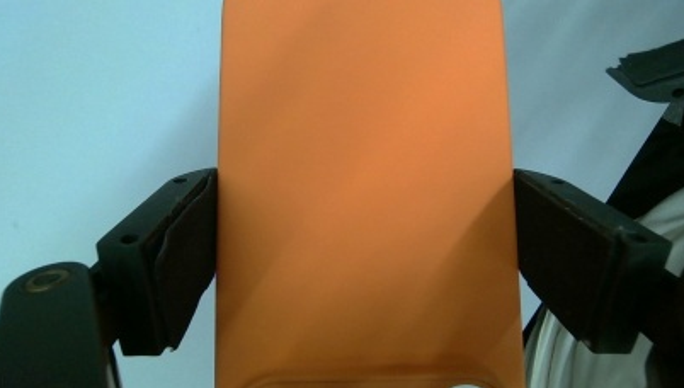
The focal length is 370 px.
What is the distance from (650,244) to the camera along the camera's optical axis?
0.060m

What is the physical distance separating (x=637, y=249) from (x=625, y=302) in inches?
0.40

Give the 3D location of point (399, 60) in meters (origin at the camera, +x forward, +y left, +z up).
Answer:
(0.088, -0.014, 0.032)

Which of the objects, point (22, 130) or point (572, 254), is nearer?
point (572, 254)

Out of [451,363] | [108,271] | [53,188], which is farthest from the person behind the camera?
[53,188]

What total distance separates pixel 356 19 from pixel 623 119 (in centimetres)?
22.4

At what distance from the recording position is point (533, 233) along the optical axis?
0.083 m

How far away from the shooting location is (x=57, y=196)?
20.7cm

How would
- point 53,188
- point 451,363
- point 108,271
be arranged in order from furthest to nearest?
point 53,188 → point 451,363 → point 108,271

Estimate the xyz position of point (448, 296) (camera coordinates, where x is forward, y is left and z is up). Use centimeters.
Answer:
(8.5, -2.4, -2.4)

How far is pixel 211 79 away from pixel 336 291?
7.05 inches

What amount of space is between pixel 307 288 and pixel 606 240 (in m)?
0.058

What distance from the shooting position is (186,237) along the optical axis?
74 mm

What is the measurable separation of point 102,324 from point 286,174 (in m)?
0.045

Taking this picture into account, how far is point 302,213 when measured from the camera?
0.084 metres

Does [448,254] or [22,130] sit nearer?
[448,254]

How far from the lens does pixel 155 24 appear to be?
0.717ft

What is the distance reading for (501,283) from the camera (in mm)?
86

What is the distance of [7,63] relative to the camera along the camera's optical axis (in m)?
0.212

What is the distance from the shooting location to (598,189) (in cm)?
22.5

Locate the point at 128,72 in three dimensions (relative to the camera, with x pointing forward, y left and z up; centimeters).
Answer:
(21.6, 12.6, 7.2)

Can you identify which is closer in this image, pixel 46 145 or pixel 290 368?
pixel 290 368

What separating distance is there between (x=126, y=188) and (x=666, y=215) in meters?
0.379
